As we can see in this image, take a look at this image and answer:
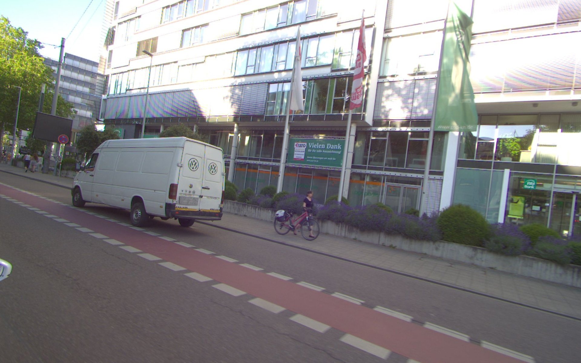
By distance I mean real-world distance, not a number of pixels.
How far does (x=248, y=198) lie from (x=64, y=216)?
7346mm

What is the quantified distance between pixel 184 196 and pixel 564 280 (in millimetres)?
10206

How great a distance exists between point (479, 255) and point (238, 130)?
2298 centimetres

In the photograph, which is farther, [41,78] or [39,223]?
[41,78]

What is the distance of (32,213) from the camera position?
868 cm

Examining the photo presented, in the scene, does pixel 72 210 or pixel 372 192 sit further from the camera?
pixel 372 192

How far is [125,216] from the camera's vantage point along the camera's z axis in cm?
1068

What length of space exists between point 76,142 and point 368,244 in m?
24.2

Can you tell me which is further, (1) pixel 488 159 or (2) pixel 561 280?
(1) pixel 488 159

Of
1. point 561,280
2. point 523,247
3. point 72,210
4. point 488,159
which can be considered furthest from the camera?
point 488,159

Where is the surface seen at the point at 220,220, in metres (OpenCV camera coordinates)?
(-2.07, 0.85, 8.60)

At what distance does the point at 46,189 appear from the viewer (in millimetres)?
16560

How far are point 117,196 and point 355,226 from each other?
26.3 feet

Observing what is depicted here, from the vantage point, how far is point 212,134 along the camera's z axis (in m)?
30.0

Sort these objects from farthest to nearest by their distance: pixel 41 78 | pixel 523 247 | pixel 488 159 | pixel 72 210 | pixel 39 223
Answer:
pixel 41 78 → pixel 488 159 → pixel 72 210 → pixel 523 247 → pixel 39 223

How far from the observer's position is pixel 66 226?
756cm

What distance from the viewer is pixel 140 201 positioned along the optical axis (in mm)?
8539

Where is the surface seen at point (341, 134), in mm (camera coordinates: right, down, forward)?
(3930, -4232, 23765)

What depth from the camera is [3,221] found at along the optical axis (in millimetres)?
7076

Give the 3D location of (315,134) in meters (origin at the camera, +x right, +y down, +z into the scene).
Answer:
(1.83, -4.22, 23.58)

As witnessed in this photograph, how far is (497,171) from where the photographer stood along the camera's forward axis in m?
17.2

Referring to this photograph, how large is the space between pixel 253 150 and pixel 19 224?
21.5m

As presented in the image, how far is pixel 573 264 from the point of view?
7.96 metres
